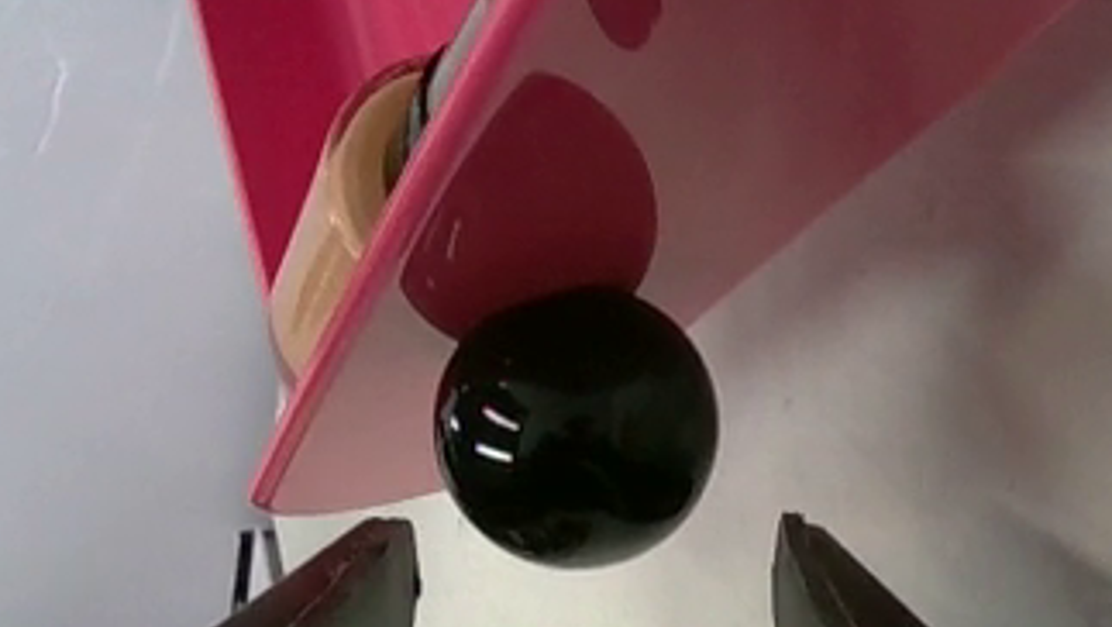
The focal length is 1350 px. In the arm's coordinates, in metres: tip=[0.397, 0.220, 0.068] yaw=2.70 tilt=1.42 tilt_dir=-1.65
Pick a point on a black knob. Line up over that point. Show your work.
Black knob: pixel (573, 418)
Going straight down, the gripper lands at: (976, 583)
Gap right in the picture ~ 0.019 m (as if seen from straight overhead; perspective puts the point's pixel left of the landing spot)
Gap up in the picture ~ 0.010 m
Picture right, in the arm's axes = (cos(yaw), sin(yaw)) = (cos(2.70), sin(2.70)) = (-0.904, 0.427)
Picture up, in the arm's axes = (-sin(yaw), cos(yaw)) = (-0.427, -0.904)
Move = gap right * picture right + gap up * picture up = 0.019 * (-0.904, 0.427) + 0.010 * (-0.427, -0.904) = (-0.021, -0.001) m
New position = tip + move = (0.397, 0.220) + (-0.021, -0.001) = (0.376, 0.219) m
Length of the move = sqrt((-0.021)**2 + (-0.001)**2) = 0.021 m
Already lined up (within 0.02 m)? 0.021 >= 0.02, so no
